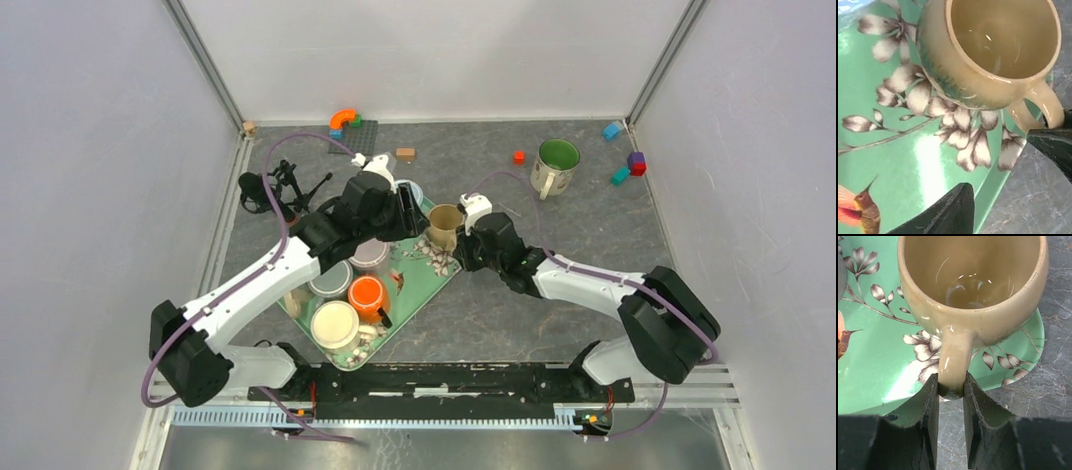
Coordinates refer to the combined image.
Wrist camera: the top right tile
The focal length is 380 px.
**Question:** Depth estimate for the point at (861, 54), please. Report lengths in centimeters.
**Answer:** Around 32.2 cm.

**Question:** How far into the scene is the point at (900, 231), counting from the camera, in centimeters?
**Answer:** It's roughly 9.9 cm from the lens.

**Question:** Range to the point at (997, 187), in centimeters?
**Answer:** I'd say 33.9 cm.

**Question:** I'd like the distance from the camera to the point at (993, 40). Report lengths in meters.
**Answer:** Looks like 0.310 m.

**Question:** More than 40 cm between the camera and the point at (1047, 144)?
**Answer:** No.

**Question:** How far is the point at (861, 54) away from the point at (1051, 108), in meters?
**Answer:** Close to 0.154 m.

